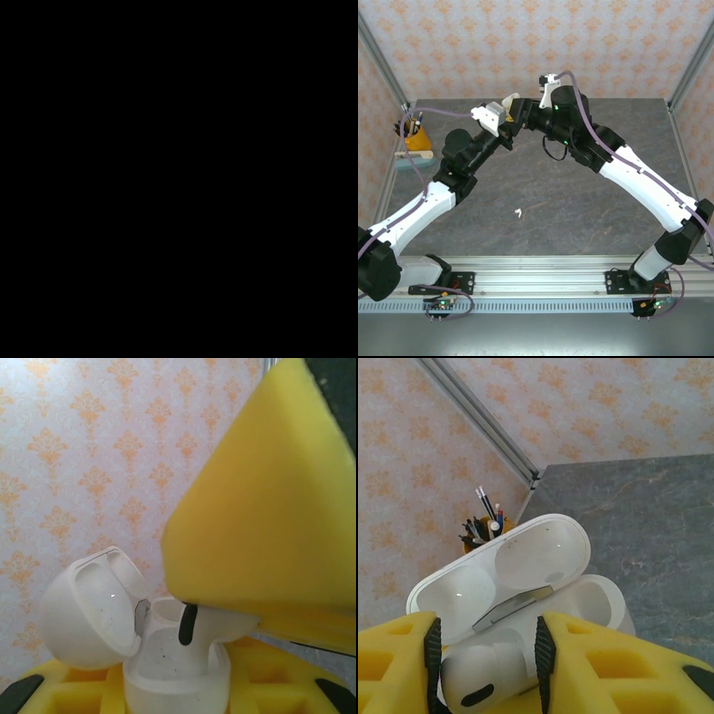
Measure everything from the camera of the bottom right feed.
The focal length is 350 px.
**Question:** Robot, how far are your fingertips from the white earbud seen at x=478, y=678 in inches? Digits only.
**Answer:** 0.6

